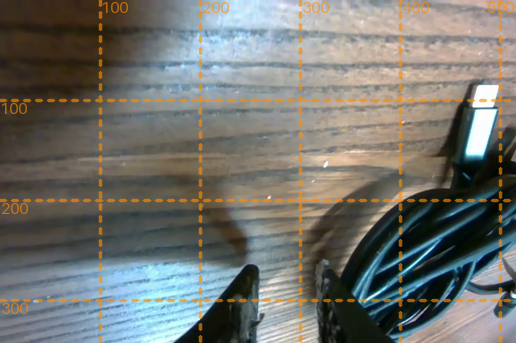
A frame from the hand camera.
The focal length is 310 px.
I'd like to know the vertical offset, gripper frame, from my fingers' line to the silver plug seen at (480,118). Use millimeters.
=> up 41
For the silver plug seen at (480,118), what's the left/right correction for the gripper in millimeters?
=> right 67
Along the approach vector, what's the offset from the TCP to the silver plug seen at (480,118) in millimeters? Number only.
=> 35
